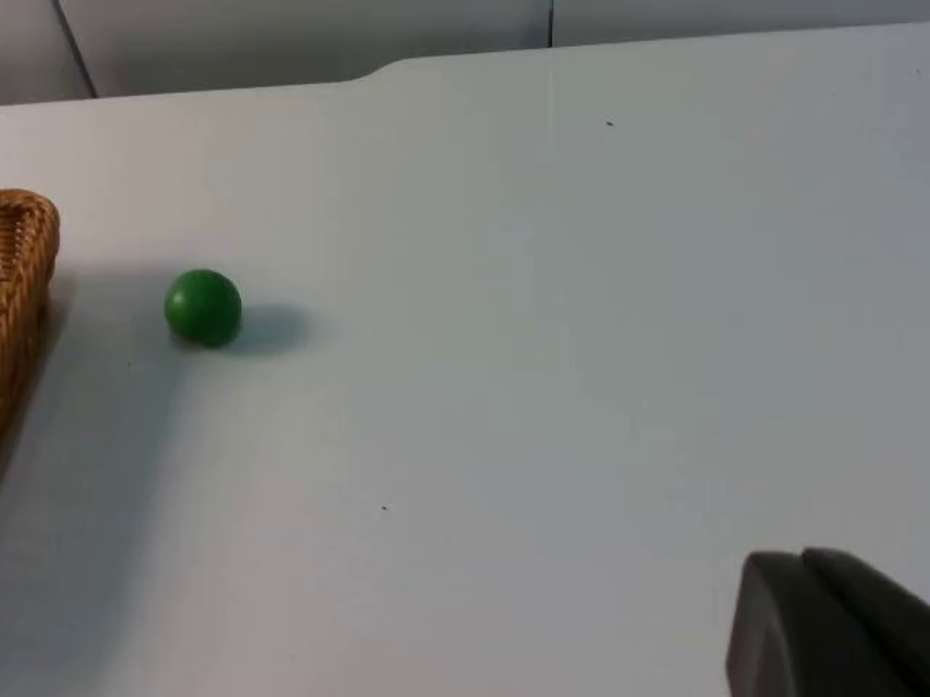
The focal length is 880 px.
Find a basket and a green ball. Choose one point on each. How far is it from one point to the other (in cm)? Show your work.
Basket: pixel (26, 214), depth ≈ 52.7 cm
Green ball: pixel (201, 301), depth ≈ 50.3 cm
Difference in the image plane ≈ 12.1 cm
Depth difference = 52.7 - 50.3 = 2.4 cm
Distance = √(difference in the image plane² + depth difference²) = √(12.1² + 2.4²) = 12.3 cm
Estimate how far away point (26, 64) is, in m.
0.757
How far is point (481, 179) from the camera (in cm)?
62.4
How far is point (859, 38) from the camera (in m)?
0.721
